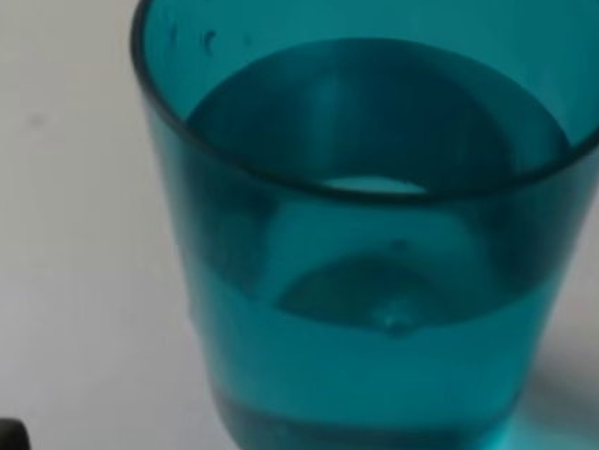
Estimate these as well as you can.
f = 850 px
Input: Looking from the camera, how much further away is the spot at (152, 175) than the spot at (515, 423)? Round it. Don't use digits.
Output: Four centimetres.
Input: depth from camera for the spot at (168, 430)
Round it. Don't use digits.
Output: Eighteen centimetres.
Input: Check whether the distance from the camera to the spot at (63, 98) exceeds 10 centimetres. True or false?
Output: True.
